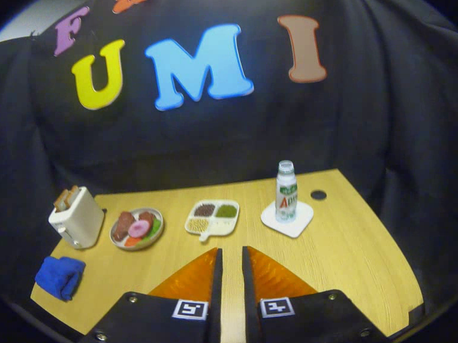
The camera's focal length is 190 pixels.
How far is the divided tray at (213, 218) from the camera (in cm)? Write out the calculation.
Real size: about 15.2 cm
Edges: (186, 220), (237, 220)
Size in the image = 237 - 186 = 51 px
Depth = focal length * real size / size in the image = 190 * 15.2 / 51 = 56.6 cm
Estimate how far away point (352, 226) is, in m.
0.450
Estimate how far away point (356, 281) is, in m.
0.287
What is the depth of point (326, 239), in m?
0.435
